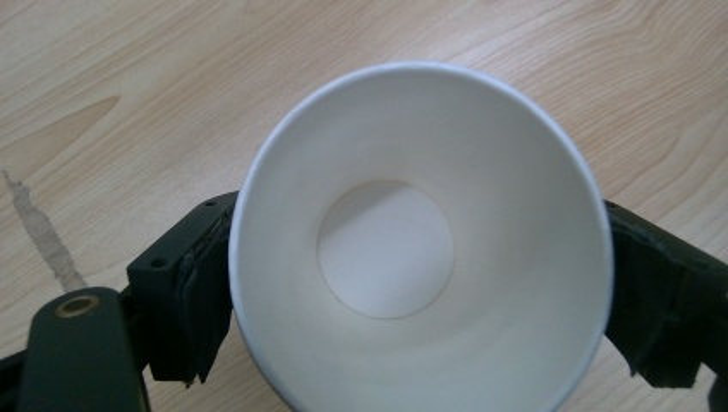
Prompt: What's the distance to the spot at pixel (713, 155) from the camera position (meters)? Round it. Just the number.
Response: 0.16

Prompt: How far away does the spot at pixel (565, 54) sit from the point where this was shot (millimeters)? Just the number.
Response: 160

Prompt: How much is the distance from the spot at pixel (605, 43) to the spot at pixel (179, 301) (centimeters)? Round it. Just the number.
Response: 19

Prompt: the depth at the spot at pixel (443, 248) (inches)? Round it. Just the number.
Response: 5

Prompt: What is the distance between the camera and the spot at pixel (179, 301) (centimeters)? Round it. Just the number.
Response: 6

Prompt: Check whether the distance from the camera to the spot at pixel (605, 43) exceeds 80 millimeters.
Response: yes

